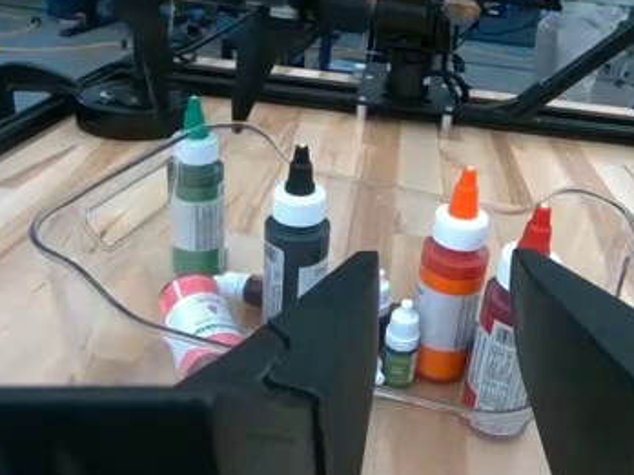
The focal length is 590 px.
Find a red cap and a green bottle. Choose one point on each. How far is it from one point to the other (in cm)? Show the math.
Red cap: pixel (540, 233), depth ~ 27.1 cm
Green bottle: pixel (195, 164), depth ~ 36.1 cm
Difference across the image ~ 19.2 cm
Depth difference = 36.1 - 27.1 = 9.0 cm
Straight-line distance = sqrt(difference across the image**2 + depth difference**2) = sqrt(19.2**2 + 9.0**2) = 21.2 cm
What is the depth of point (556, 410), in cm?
8.4
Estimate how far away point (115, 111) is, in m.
0.59
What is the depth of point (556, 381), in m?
0.08
